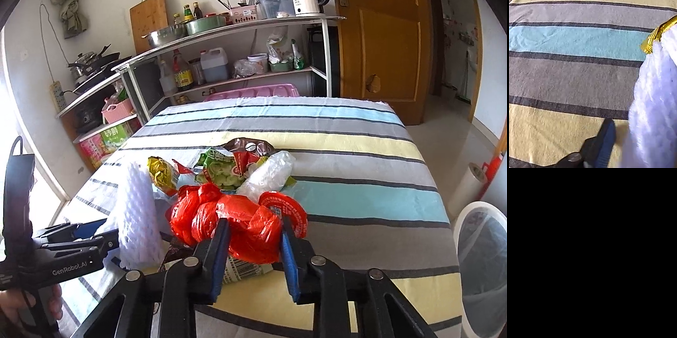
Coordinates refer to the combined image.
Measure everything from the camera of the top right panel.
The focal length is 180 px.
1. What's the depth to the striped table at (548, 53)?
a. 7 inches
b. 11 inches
a. 7 inches
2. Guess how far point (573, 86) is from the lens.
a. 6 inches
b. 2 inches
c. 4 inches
a. 6 inches
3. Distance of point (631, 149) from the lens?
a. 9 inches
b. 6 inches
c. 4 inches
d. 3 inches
c. 4 inches
